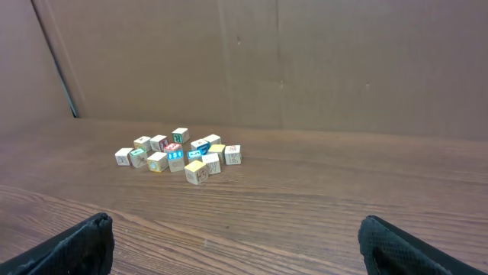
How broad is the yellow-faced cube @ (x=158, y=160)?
Roughly 0.041 m.
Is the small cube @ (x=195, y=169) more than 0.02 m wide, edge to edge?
Yes.
